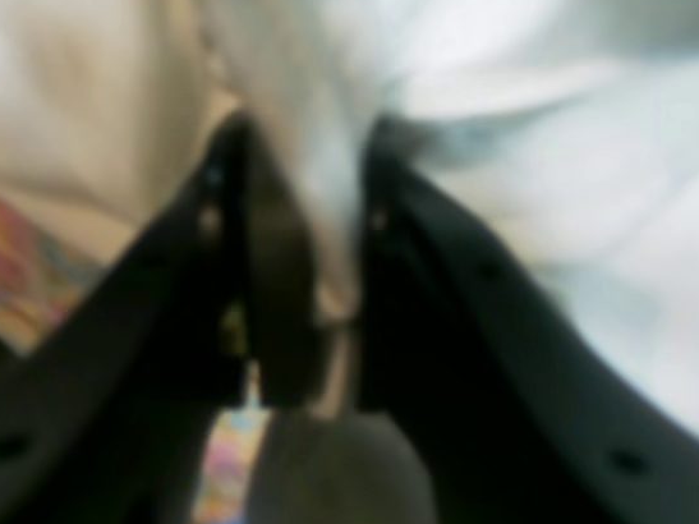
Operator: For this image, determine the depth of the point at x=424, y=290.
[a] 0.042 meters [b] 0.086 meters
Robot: b
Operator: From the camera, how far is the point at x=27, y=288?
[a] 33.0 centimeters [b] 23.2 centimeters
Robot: b
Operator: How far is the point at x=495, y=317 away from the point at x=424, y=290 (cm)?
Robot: 1.2 centimeters
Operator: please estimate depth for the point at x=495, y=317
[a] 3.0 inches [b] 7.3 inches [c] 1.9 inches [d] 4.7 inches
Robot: a
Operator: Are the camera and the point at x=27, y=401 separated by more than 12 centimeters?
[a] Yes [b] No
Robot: b
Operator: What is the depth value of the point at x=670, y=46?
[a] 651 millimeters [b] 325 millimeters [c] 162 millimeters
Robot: c
